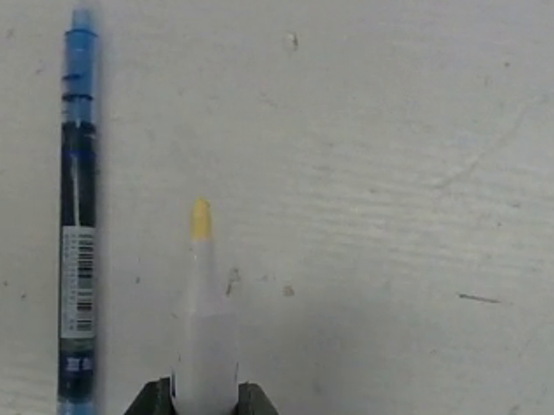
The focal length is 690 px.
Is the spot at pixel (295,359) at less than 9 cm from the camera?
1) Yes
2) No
2
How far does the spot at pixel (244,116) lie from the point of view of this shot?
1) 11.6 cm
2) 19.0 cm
2
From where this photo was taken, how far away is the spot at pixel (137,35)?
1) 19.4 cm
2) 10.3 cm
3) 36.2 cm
1
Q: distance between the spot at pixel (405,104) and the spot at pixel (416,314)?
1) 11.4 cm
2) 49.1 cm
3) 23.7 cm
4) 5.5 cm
4
